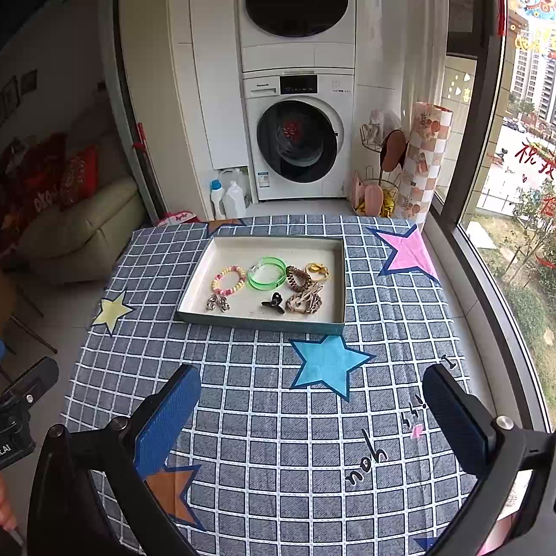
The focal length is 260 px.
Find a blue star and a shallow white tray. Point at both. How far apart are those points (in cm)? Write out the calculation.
Blue star: pixel (328, 359), depth: about 40.3 cm
Shallow white tray: pixel (223, 252), depth: about 56.5 cm
Gap across the image: about 29.7 cm
Depth gap = 56.5 - 40.3 = 16.2 cm
Straight-line distance = sqrt(gap across the image^2 + depth gap^2) = sqrt(29.7^2 + 16.2^2) = 33.8 cm
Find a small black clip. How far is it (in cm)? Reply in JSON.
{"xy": [275, 303], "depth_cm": 45.3}
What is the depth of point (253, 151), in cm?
138.9
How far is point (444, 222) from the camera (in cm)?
128.1
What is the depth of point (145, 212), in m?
1.35
